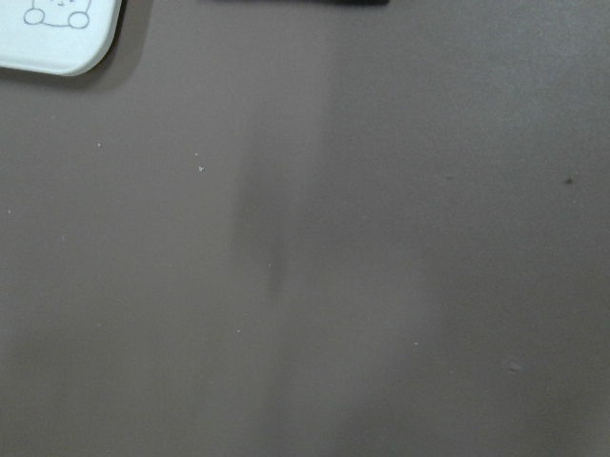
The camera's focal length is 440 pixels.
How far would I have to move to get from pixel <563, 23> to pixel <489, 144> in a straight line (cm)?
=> Approximately 6.7 centimeters.
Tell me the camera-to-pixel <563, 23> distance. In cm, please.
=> Roughly 21.5 centimeters from the viewpoint.
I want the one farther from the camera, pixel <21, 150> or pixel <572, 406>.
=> Pixel <21, 150>, it's more distant.
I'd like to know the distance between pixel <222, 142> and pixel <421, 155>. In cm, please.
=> I get 11.7 centimeters.
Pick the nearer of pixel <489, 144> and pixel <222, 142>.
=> It's pixel <489, 144>.
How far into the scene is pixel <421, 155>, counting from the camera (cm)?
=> Roughly 23.2 centimeters from the viewpoint.
